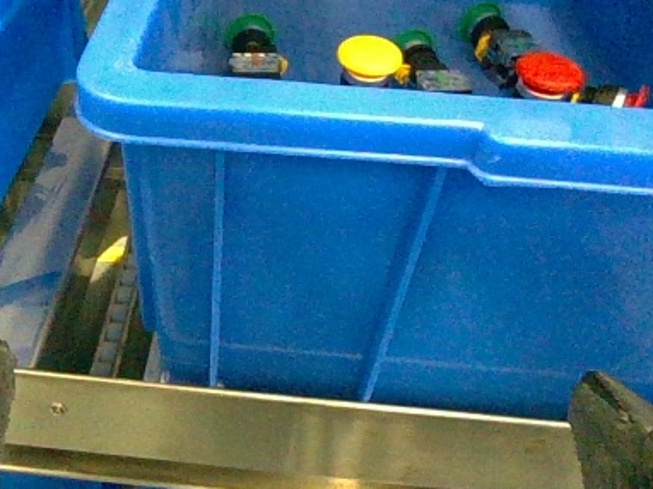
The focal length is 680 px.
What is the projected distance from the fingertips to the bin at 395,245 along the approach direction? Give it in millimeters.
112
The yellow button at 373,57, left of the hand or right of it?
right
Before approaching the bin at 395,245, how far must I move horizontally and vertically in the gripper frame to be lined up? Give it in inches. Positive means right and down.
1.8, 1.9
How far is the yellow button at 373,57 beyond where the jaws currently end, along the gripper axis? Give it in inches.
13.5
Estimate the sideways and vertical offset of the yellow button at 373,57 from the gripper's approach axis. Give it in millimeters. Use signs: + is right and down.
83, 53
